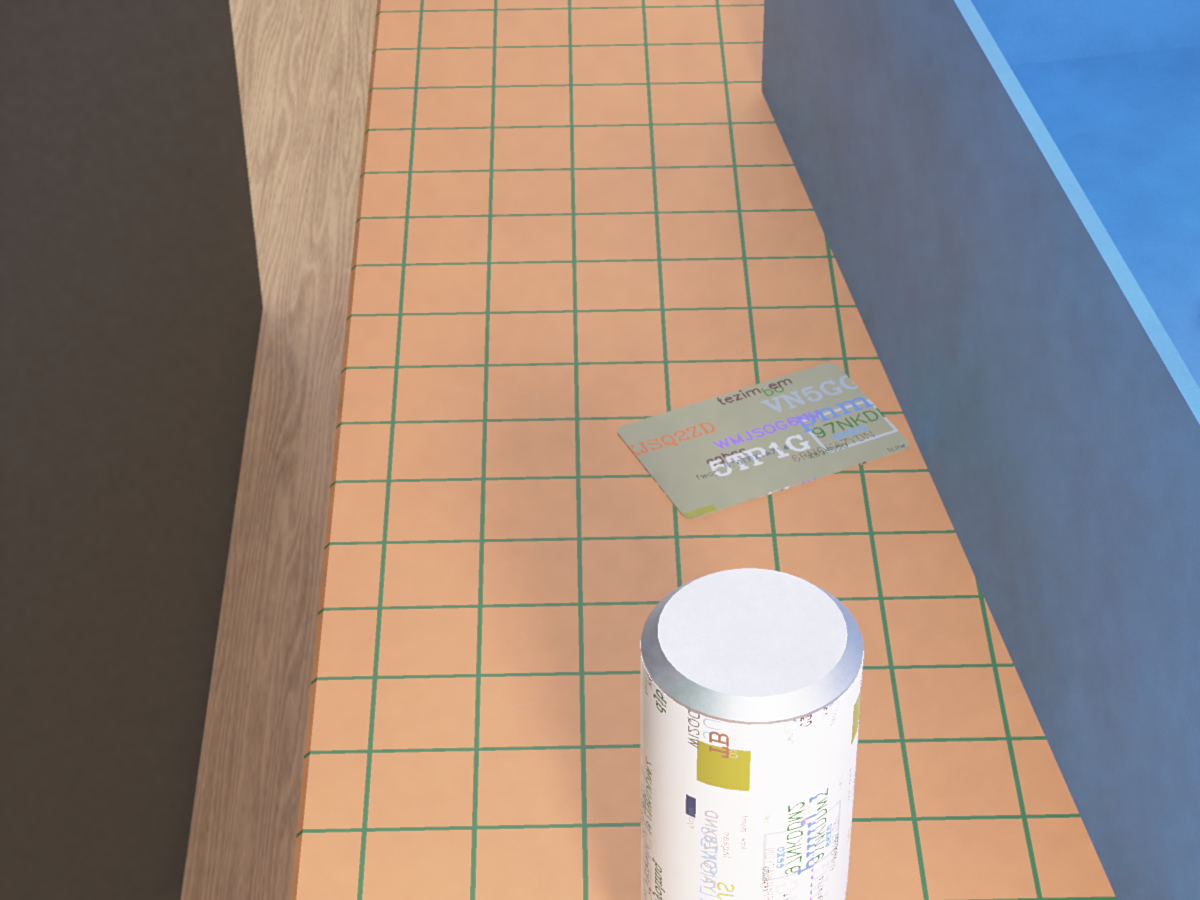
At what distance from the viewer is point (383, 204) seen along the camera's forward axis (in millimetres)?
1016

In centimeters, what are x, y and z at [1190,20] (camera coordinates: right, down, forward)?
(24.3, -17.7, 108.9)

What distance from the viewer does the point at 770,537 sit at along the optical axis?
0.861 meters

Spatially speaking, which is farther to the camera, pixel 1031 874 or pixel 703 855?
pixel 1031 874

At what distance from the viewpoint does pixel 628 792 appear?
2.534 ft

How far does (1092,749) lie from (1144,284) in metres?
0.270

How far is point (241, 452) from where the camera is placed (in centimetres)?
187.3

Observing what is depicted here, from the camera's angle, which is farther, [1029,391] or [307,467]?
[307,467]

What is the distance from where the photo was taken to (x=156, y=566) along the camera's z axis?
148.9 centimetres

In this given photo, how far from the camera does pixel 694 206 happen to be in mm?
1013

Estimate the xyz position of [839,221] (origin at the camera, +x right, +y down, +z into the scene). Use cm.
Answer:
(8.8, -8.4, 97.0)

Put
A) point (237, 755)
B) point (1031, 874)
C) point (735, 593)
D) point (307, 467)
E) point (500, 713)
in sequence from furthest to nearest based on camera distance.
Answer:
point (307, 467)
point (237, 755)
point (500, 713)
point (1031, 874)
point (735, 593)

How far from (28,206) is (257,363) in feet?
2.644

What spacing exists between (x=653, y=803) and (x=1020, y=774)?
17.0cm

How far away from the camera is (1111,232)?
0.991m

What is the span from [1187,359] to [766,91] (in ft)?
0.746

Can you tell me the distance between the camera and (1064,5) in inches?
42.25
